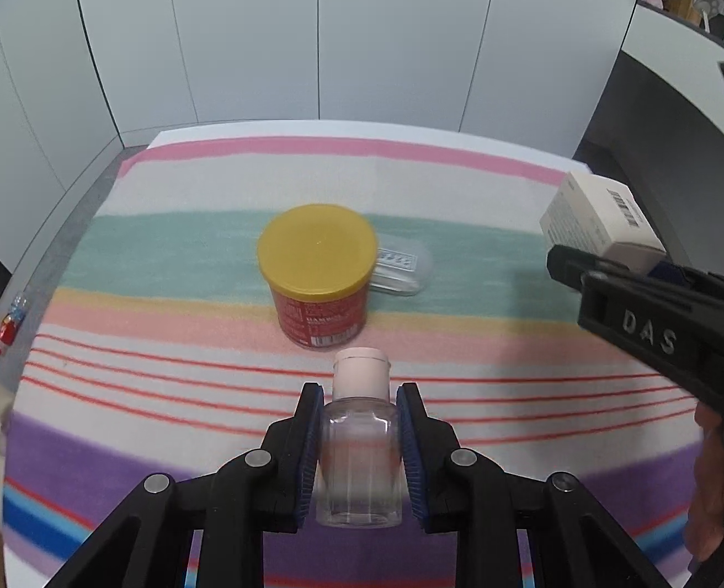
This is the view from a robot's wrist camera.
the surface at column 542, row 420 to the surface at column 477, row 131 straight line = 105.7 centimeters.
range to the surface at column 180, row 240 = 23.0 centimeters.
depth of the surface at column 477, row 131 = 98.6 centimeters.
